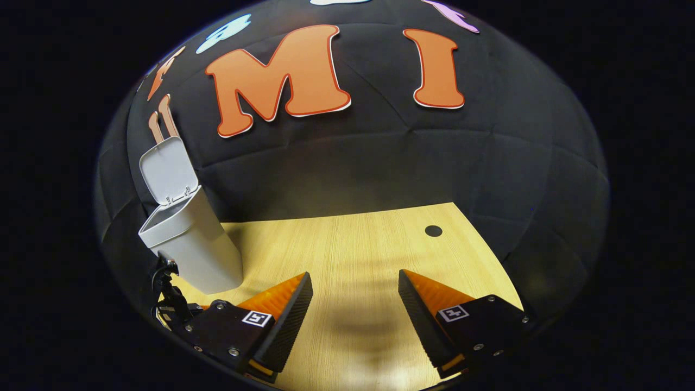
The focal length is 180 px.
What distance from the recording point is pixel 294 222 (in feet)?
2.072

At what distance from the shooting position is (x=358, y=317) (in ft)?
1.016

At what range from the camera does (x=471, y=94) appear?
1.004 ft

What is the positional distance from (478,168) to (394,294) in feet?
1.744

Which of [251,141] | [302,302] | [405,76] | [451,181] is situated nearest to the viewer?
[302,302]

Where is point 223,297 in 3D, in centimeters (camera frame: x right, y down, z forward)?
(-37.6, 33.4, 34.6)

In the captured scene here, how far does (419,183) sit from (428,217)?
14.3 cm

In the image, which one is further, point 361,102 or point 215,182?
point 215,182

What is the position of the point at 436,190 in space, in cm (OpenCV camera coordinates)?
(31.1, -3.7, 55.7)

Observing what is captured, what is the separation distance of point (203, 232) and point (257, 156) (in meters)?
0.274

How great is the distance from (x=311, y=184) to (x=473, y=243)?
548mm

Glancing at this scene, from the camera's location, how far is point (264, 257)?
0.500 metres

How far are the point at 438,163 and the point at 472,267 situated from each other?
365mm

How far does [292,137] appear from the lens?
0.400 metres

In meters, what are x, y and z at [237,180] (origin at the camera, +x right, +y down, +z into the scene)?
(-0.361, -0.072, 0.481)

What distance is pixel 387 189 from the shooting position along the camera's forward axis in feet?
1.788

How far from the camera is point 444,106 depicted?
0.347 m

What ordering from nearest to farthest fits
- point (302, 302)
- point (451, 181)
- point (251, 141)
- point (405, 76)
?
point (302, 302) → point (405, 76) → point (251, 141) → point (451, 181)

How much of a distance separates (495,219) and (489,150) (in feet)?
1.200

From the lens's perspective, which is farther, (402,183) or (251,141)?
(402,183)

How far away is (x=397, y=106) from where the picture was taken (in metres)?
0.358

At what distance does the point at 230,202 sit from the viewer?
54.8 centimetres

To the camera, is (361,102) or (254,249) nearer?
(361,102)
